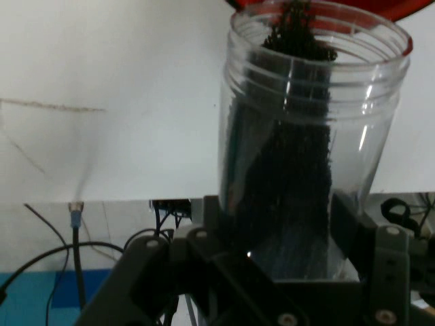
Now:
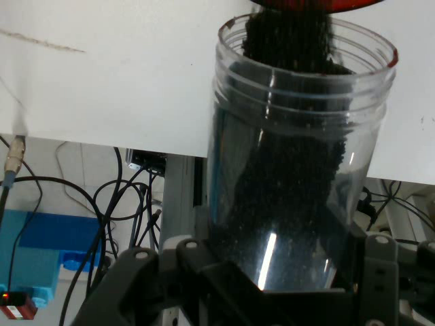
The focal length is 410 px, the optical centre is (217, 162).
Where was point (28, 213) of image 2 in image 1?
[57, 273]
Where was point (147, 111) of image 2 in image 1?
[173, 159]
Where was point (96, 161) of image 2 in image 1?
[118, 211]
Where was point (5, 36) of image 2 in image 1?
[23, 108]
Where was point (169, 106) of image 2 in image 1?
[195, 152]
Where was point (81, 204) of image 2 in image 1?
[108, 257]
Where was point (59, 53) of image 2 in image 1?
[79, 116]
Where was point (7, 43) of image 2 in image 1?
[26, 114]
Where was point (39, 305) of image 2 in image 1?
out of view
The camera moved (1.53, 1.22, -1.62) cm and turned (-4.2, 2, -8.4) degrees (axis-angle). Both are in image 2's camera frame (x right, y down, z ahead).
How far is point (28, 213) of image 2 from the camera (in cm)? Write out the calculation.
In image 1: (57, 273)
Lens distortion: small
With the camera's turn undone = (57, 273) rotated by (4.2, -2, 8.4) degrees = (30, 217)
Parallax in y = 217 − 213 = 4 px, too small to triangulate
Estimated depth ≈ 161.4 cm
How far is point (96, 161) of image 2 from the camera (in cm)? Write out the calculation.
In image 1: (118, 211)
Lens distortion: small
With the camera's turn undone = (118, 211) rotated by (4.2, -2, 8.4) degrees = (99, 165)
Parallax in y = 165 − 161 = 4 px, too small to triangulate
Estimated depth ≈ 133.3 cm
